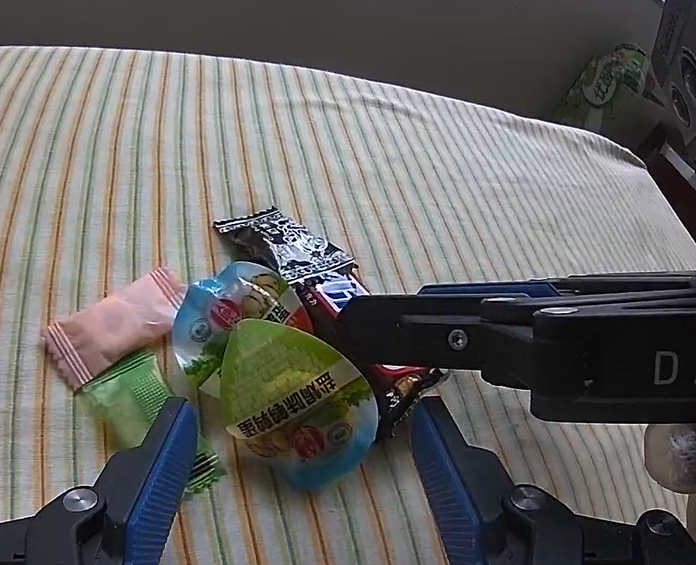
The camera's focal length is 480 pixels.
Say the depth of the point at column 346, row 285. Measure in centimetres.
15.7 cm
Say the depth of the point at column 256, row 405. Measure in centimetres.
12.0 cm
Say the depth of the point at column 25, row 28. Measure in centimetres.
46.2 cm
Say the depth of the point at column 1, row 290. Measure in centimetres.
12.5 cm
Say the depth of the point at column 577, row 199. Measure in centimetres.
30.5 cm
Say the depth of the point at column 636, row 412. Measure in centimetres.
6.9 cm
